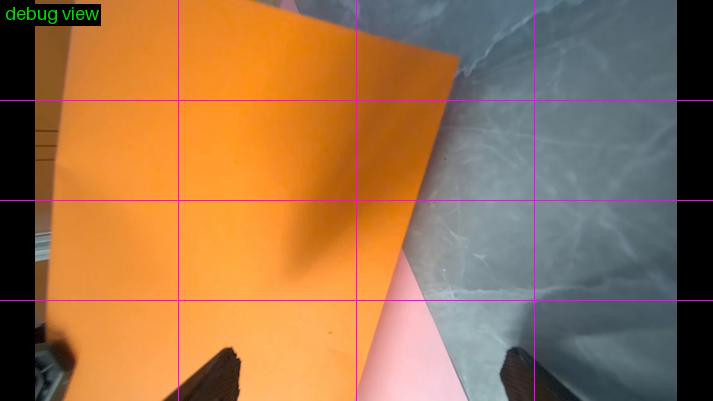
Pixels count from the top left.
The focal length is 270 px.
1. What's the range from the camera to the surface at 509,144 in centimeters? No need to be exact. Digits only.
9
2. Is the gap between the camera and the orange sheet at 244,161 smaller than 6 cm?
No.
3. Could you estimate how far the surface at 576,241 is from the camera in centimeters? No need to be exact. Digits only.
8
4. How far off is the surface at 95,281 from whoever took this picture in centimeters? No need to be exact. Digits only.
15
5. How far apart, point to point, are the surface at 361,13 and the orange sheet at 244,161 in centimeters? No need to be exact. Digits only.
9
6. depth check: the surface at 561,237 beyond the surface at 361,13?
No.
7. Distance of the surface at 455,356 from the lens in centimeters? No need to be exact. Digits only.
12
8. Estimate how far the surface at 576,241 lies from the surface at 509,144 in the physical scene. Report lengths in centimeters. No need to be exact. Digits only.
4
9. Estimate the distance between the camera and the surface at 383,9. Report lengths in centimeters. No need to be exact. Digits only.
13
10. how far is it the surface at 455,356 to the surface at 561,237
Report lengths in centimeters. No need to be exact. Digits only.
7
